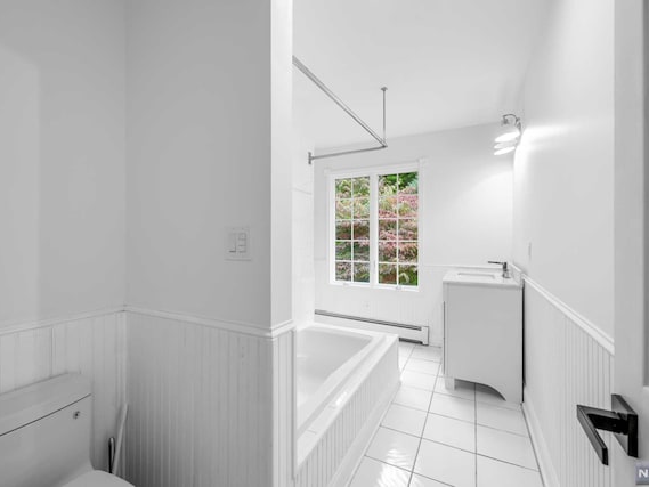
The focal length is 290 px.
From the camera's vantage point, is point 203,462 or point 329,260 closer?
point 203,462

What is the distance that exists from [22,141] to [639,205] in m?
1.76

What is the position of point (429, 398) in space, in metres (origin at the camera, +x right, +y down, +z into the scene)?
(0.87, 1.29, 2.43)

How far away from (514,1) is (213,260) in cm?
215

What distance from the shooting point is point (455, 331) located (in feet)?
8.29

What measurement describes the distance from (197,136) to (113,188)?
0.52 metres

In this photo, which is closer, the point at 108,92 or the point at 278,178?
the point at 278,178

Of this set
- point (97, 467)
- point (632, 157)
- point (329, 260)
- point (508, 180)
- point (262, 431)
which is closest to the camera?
point (632, 157)

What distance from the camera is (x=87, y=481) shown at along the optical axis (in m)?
1.03

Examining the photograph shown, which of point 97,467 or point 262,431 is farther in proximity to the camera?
point 97,467

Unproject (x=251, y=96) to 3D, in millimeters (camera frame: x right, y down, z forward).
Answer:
(-272, -547, 1082)

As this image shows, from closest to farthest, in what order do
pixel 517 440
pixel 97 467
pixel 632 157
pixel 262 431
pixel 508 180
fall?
pixel 632 157 → pixel 262 431 → pixel 97 467 → pixel 517 440 → pixel 508 180

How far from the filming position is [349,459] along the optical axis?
1649 mm

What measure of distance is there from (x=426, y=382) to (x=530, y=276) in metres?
1.32

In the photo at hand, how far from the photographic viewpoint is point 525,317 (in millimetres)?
2316

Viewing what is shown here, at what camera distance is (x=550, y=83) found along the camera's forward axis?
5.31 feet

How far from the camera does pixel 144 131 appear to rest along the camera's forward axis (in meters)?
1.35

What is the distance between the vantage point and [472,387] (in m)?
2.62

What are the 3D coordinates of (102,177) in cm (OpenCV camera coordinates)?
(-101, -30, 132)

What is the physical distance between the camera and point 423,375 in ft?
9.36

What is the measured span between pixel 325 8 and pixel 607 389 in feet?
7.08

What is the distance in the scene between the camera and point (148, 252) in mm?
1343

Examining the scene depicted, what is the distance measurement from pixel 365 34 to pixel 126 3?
133 centimetres
